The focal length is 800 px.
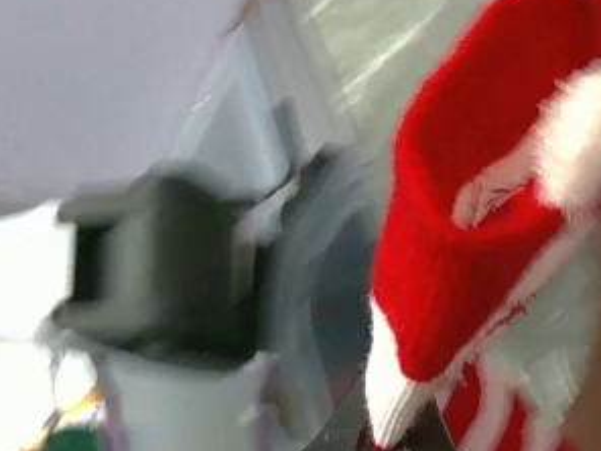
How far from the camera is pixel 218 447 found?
564 millimetres

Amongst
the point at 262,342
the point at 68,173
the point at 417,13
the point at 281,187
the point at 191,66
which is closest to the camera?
the point at 262,342

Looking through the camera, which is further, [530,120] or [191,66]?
[191,66]

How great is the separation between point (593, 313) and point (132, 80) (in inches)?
18.51

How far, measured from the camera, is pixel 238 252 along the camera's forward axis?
37.6cm

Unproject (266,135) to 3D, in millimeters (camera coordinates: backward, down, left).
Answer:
(-567, -61, 21)

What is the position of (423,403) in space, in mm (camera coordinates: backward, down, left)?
(-113, 26, -18)

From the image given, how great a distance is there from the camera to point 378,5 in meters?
0.480

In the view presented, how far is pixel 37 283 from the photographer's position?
36.5cm

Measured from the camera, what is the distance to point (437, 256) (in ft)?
0.313

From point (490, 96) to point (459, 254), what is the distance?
0.024 m

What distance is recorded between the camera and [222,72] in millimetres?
657

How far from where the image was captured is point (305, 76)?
1.766 feet

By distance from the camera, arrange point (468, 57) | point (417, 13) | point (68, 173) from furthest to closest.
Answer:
1. point (68, 173)
2. point (417, 13)
3. point (468, 57)

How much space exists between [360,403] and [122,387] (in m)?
0.666

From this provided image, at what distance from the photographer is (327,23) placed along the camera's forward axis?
1.745ft

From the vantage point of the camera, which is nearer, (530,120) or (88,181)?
(530,120)

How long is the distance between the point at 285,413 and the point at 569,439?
0.226 m

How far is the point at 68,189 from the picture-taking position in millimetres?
740

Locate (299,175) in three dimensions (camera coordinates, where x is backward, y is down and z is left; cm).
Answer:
(-50.7, -3.0, -0.1)

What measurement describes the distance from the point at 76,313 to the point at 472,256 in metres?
0.291

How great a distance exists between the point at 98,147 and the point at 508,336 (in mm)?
469

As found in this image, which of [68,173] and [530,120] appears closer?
[530,120]
